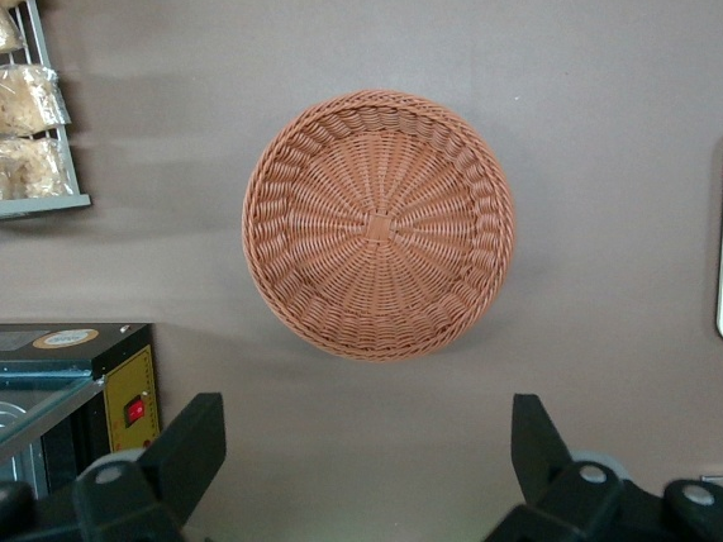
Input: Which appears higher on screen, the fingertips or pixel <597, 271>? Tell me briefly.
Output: In the photo, pixel <597, 271> appears higher than the fingertips.
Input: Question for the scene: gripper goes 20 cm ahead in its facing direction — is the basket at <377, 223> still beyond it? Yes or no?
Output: Yes.
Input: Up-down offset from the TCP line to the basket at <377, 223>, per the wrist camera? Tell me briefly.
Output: Around 0.9 cm up, I think.
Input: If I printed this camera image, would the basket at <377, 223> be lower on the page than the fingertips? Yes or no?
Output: No.
